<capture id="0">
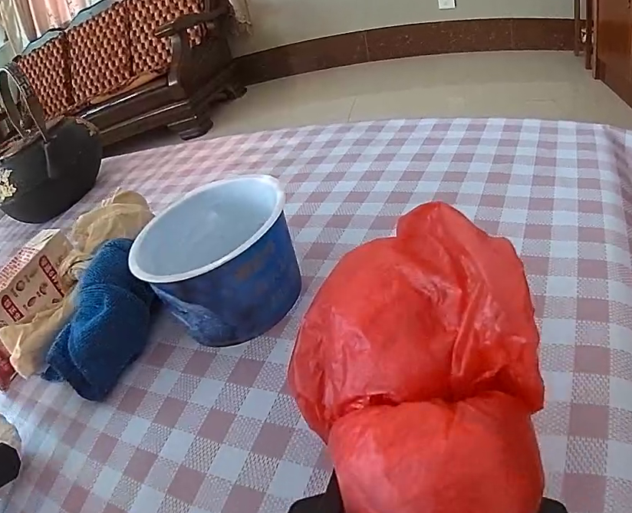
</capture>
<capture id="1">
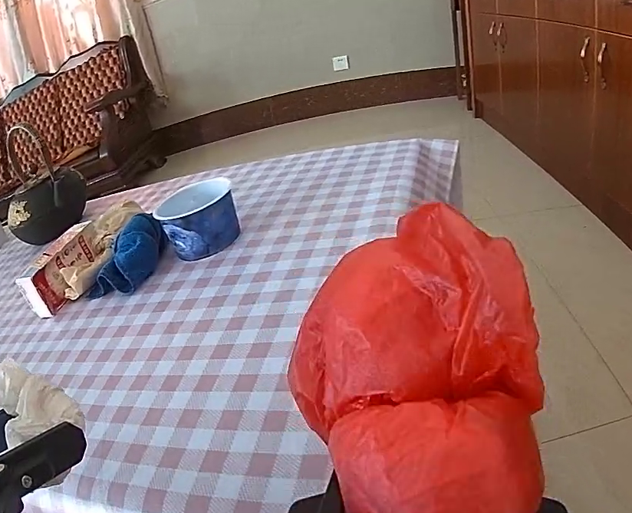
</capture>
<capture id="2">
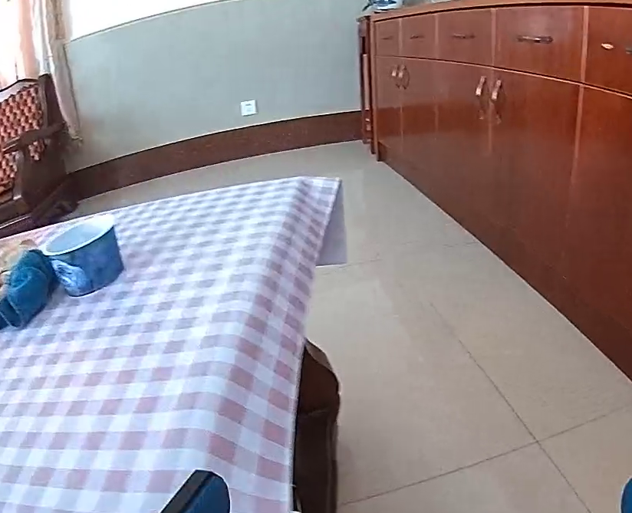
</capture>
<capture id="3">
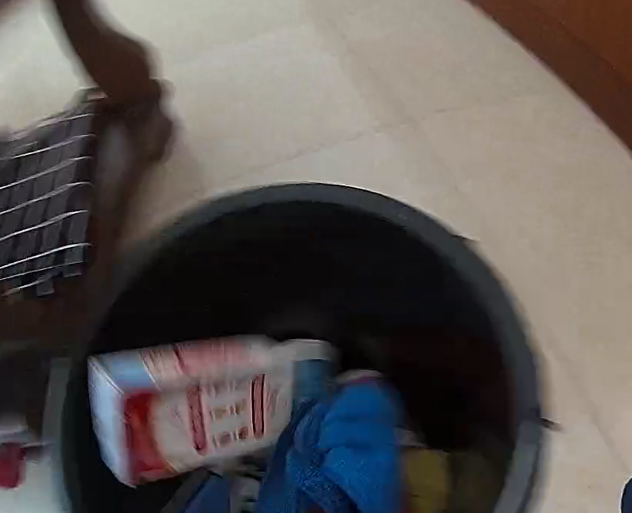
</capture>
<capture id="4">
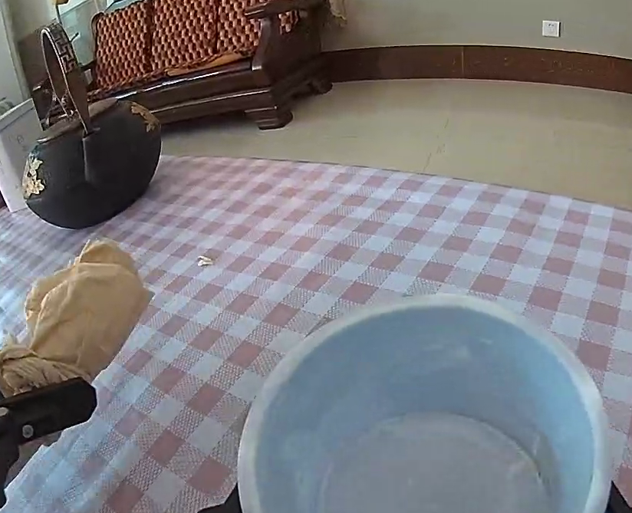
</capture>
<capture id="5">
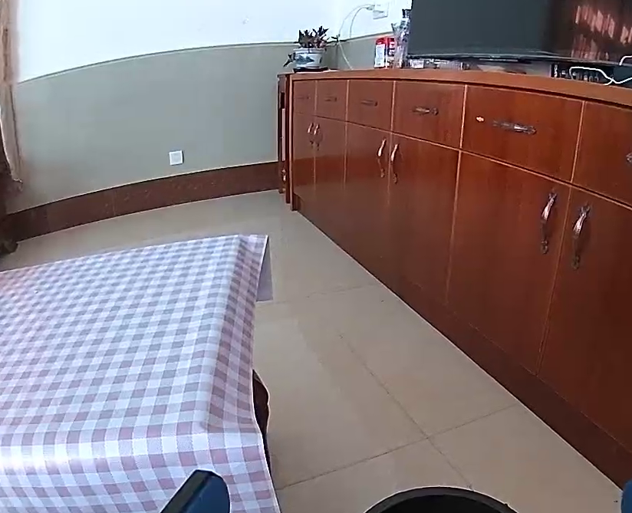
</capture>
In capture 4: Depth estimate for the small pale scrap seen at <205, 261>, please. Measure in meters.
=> 0.30
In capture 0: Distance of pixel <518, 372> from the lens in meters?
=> 0.09
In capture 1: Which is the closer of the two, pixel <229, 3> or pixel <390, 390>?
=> pixel <390, 390>
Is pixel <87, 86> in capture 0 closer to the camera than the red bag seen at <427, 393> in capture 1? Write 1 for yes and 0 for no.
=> 0
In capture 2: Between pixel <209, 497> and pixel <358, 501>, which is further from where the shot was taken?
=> pixel <358, 501>
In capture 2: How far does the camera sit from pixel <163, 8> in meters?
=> 2.36
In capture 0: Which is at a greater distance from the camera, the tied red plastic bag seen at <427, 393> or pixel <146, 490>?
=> pixel <146, 490>
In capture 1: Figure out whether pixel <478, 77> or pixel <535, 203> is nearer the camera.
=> pixel <535, 203>
